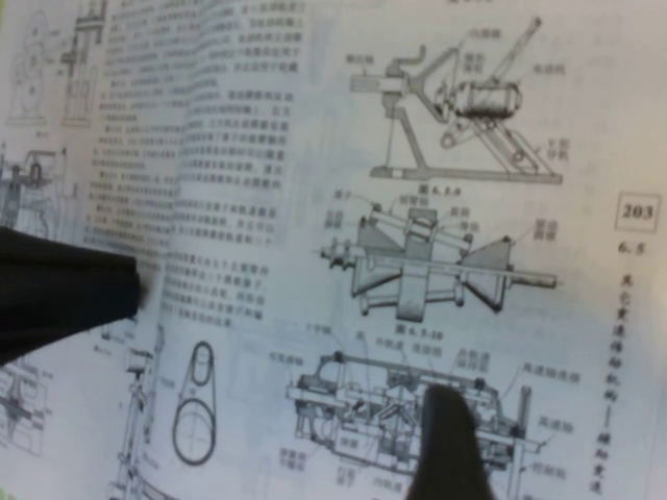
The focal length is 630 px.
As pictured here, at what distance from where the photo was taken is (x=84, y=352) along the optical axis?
0.627ft

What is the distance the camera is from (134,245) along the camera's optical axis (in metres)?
0.180

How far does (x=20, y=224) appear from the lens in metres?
0.211

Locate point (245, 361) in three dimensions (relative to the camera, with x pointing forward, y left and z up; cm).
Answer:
(13.8, 1.9, -2.2)

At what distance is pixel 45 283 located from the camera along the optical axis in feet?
0.489

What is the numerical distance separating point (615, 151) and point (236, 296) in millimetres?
81

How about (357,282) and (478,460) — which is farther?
(357,282)

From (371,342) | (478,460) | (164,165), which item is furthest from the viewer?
(164,165)

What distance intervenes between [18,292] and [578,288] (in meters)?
0.117

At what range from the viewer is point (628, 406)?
103 millimetres

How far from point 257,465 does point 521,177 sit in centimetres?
7.9

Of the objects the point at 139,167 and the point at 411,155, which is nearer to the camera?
the point at 411,155

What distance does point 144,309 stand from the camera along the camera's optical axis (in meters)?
0.178

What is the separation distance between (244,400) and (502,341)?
2.27 inches

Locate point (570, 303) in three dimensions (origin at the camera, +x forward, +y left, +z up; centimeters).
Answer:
(10.8, -4.1, -0.7)

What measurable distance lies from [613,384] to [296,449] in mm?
62

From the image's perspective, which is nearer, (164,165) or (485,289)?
(485,289)

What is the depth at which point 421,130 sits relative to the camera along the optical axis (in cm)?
12.2

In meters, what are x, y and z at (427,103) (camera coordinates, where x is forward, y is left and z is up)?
(0.122, -0.019, 0.031)

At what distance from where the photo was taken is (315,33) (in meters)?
0.136

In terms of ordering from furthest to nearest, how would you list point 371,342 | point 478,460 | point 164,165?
1. point 164,165
2. point 371,342
3. point 478,460

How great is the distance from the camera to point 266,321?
0.136 metres

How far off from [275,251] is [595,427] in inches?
2.76
